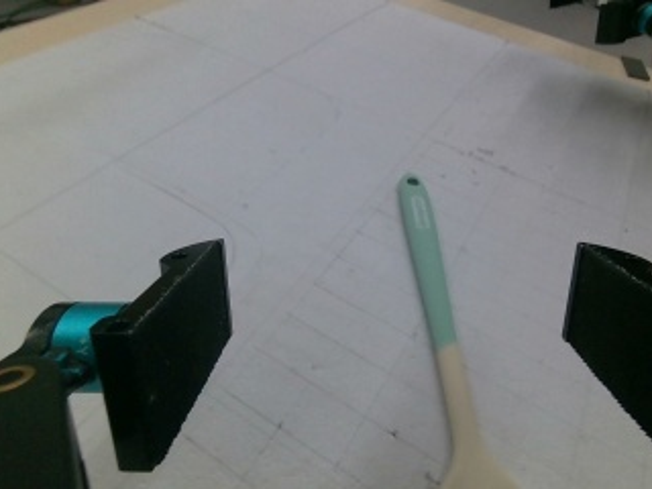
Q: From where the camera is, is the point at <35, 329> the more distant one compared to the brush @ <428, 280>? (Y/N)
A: N
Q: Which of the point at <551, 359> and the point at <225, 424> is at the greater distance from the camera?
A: That would be the point at <551, 359>.
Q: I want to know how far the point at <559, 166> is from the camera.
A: It's about 277 millimeters away.
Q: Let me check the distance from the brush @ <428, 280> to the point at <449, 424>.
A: Around 64 millimeters, point to point.
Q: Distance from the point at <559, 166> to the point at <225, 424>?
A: Looks like 250 millimeters.
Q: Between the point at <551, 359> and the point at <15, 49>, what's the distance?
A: I get 401 millimeters.
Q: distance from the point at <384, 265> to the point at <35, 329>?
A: Estimated: 153 millimeters.
